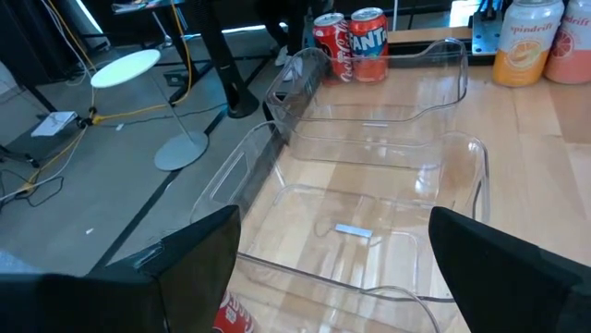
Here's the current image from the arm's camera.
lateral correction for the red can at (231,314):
Left.
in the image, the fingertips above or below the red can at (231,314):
Above.
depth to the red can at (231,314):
247mm.
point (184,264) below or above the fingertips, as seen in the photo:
Below.
